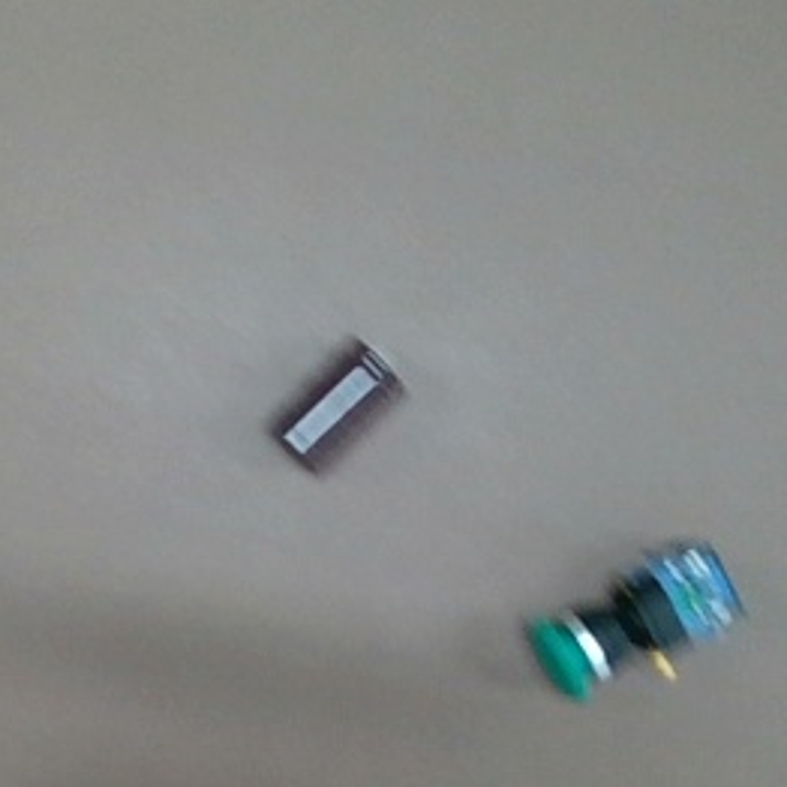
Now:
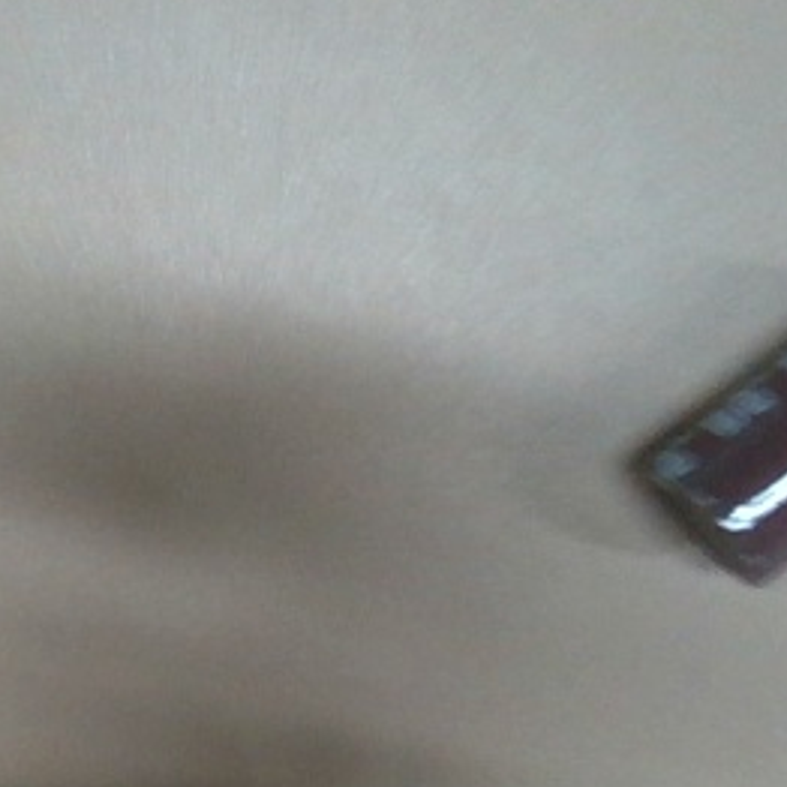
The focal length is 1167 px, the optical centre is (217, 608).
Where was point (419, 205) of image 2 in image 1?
[160, 330]
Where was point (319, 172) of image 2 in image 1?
[117, 320]
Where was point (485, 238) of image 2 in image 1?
[189, 341]
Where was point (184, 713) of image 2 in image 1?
[79, 566]
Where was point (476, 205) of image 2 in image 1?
[183, 328]
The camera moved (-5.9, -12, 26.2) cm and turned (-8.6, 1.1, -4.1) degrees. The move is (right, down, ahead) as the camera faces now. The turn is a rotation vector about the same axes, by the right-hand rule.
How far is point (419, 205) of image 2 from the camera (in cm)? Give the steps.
Match in image 1: (160, 330)
Lens distortion: small
Corrected for the turn = (160, 330) rotated by (8.6, -1.1, 4.1) degrees = (162, 132)
Shift in x = 162 - 419 = -257 px
Pixels from centre = 162 - 217 = -55 px
Depth = (focal length * move right - pixels from centre * move ahead) / shift = (1167 * (-5.9) - (-55) * 26.2) / (-257) = (-6885.3 - (-1441)) / (-257) = -5444.3 / (-257) = 21.2 cm
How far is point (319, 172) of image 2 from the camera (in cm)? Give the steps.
Match in image 1: (117, 320)
Lens distortion: small
Corrected for the turn = (117, 320) rotated by (8.6, -1.1, 4.1) degrees = (117, 117)
Shift in x = 117 - 319 = -202 px
Pixels from centre = 117 - 217 = -100 px
Depth = (focal length * move right - pixels from centre * move ahead) / shift = (1167 * (-5.9) - (-100) * 26.2) / (-202) = (-6885.3 - (-2620)) / (-202) = -4265.3 / (-202) = 21.1 cm
